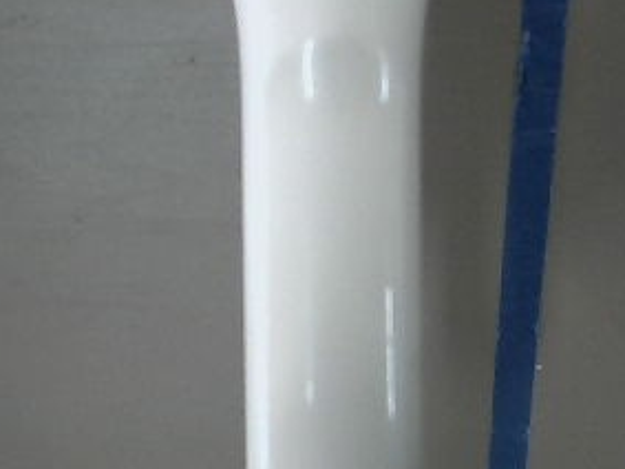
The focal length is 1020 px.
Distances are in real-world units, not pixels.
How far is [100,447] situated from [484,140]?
132 millimetres

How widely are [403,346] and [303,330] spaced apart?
1.4cm

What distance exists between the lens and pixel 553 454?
0.27 meters

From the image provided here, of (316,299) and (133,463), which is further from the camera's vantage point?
(133,463)

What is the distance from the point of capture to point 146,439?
10.80 inches

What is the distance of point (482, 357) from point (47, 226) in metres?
0.11

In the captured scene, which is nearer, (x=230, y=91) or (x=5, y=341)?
(x=230, y=91)

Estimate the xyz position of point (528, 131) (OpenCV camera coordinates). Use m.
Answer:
(0.049, -0.023, 0.234)

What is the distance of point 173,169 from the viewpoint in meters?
0.24

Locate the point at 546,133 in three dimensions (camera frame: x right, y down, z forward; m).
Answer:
(0.053, -0.023, 0.234)

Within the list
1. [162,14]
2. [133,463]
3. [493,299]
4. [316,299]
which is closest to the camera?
[316,299]

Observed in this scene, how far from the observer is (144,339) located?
0.26 m

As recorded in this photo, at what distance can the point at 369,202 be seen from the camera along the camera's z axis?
0.445 feet

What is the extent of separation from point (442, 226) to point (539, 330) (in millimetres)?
36

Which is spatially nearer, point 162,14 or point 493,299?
point 162,14

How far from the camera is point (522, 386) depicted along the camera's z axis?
0.855 ft

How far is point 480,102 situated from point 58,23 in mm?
98

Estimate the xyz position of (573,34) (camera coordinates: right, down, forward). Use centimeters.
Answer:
(5.7, -4.4, 22.5)

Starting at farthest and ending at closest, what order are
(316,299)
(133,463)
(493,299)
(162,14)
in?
(133,463), (493,299), (162,14), (316,299)

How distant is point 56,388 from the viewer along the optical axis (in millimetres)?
270

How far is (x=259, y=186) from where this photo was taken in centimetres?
13.9

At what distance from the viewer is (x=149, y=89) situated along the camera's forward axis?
236mm

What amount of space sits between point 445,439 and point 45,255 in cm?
11.3
